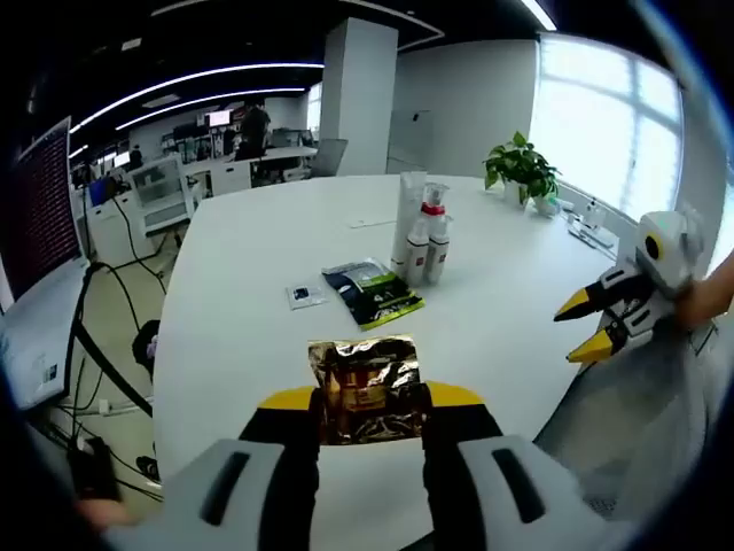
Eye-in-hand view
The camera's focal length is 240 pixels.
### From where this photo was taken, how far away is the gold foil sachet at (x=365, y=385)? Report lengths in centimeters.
12.0 centimeters

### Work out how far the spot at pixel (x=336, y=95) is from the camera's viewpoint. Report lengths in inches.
88.2 inches

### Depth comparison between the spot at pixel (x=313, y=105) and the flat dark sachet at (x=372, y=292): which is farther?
the spot at pixel (x=313, y=105)

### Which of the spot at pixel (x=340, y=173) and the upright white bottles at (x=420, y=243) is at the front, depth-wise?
the upright white bottles at (x=420, y=243)

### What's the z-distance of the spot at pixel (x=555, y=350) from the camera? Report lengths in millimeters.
295 millimeters

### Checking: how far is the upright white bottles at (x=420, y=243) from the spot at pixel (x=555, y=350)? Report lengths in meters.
0.290 meters

